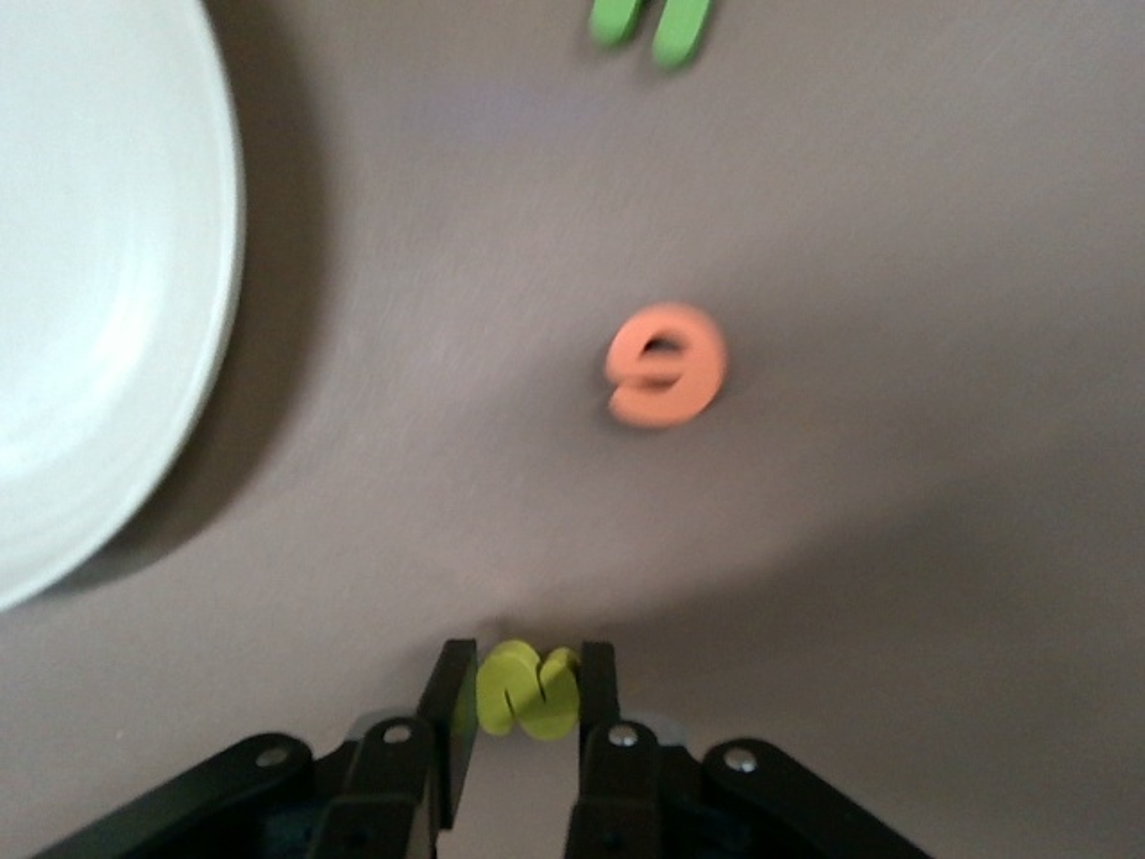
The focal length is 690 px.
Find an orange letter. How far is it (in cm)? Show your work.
Position in the image: (666, 385)
Opposite edges: (665, 305), (665, 426)
Span in the image = 426 - 305 = 121 px
True span ≈ 2.7 cm
Distance = focal length × true span / span in the image = 690 × 2.7 / 121 = 15.4 cm
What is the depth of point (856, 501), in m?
0.163
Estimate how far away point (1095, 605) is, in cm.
16.1
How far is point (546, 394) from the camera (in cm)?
16.6
